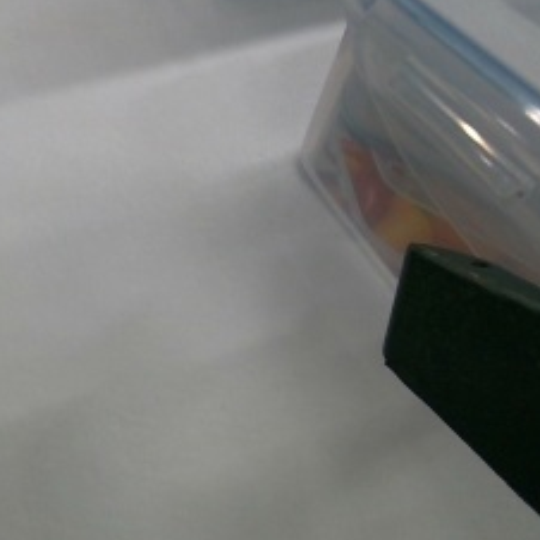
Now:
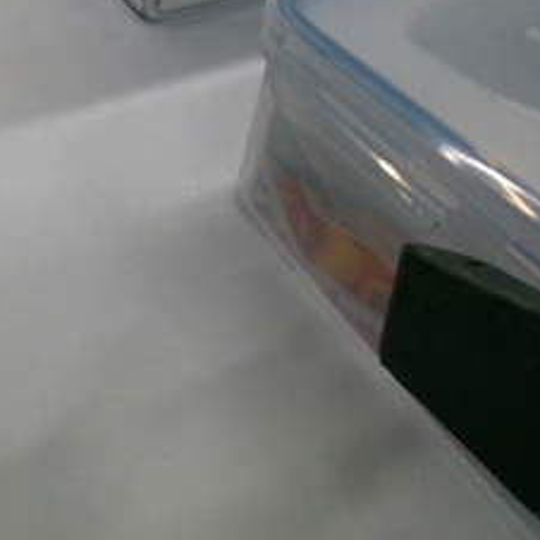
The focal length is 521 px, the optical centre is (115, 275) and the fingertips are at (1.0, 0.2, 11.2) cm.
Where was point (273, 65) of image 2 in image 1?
[357, 29]
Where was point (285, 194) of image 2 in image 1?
[353, 163]
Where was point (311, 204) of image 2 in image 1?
[381, 172]
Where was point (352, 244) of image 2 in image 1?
[421, 215]
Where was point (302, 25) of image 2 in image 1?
out of view
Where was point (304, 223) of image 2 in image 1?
[371, 192]
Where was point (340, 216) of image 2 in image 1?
[412, 185]
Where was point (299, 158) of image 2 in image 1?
[374, 125]
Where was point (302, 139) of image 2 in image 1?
[380, 105]
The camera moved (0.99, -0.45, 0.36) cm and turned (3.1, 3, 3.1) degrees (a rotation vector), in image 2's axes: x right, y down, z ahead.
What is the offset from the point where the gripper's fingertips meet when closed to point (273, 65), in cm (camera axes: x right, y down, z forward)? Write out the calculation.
In image 1: (357, 29)
Lens distortion: small
With the camera's turn undone = (357, 29) rotated by (-3.1, -3, -3.1) degrees = (307, 56)
Shift in x = 307 − 273 = 34 px
Pixels from centre = 307 − 115 = 192 px
Depth = (focal length × move right − pixels from centre × move ahead) / shift = (521 × 0.99 − 192 × 0.36) / 34 = (515.79 − 69.12) / 34 = 446.67 / 34 = 13.1 cm
Right of the camera = (x − centre x) × depth / focal length = (273 − 115) × 13.1 / 521 = 4.0 cm
Down from the camera = (y − centre y) × depth / focal length = (65 − 275) × 13.1 / 521 = -5.3 cm
From the fingertips = (right, down, depth) − fingertips = (4.0, -5.3, 13.1) − (1.0, 0.2, 11.2) = (3.0, -5.5, 1.9) cm
Between the fingers? no
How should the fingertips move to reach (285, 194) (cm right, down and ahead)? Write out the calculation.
In image 1: (353, 163)
Lens distortion: small
With the camera's turn undone = (353, 163) rotated by (-3.1, -3, -3.1) degrees = (313, 183)
Shift in x = 313 − 285 = 28 px
Pixels from centre = 313 − 115 = 198 px
Depth = (focal length × move right − pixels from centre × move ahead) / shift = (521 × 0.99 − 198 × 0.36) / 28 = (515.79 − 71.28) / 28 = 444.51 / 28 = 15.9 cm
Right of the camera = (x − centre x) × depth / focal length = (285 − 115) × 15.9 / 521 = 5.2 cm
Down from the camera = (y − centre y) × depth / focal length = (194 − 275) × 15.9 / 521 = -2.5 cm
From the fingertips = (right, down, depth) − fingertips = (5.2, -2.5, 15.9) − (1.0, 0.2, 11.2) = (4.2, -2.7, 4.7) cm
Between the fingers? no
